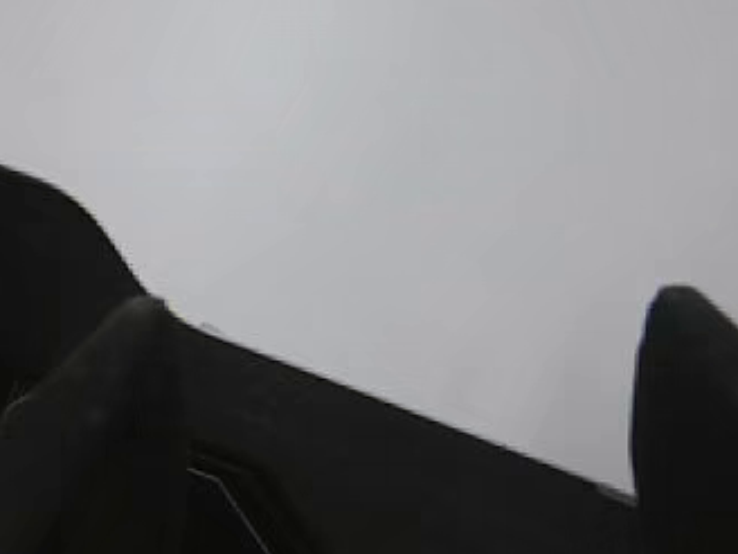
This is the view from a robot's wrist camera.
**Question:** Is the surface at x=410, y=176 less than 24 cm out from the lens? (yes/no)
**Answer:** No

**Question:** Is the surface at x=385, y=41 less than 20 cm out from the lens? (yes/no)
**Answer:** No

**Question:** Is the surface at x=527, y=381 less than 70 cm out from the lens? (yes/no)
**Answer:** Yes

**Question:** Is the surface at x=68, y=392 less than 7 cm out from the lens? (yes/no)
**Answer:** No

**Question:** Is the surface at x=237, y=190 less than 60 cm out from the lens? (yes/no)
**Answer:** Yes

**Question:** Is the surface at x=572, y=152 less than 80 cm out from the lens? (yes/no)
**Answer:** Yes

